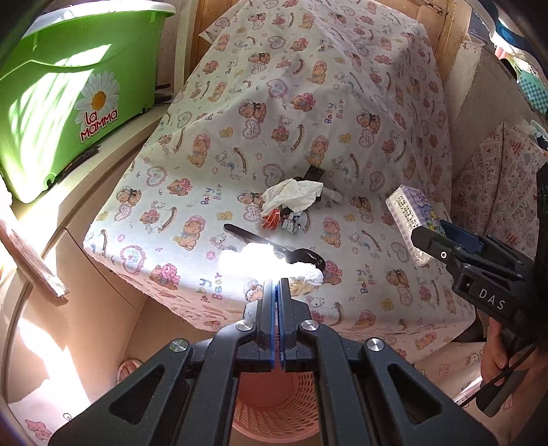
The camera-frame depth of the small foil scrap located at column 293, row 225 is 24 centimeters.
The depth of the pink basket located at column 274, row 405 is 40 centimeters.
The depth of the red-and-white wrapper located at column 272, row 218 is 23 centimeters.
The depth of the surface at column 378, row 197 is 32 centimeters.
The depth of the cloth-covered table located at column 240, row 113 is 25 centimeters.
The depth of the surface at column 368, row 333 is 21 centimeters.
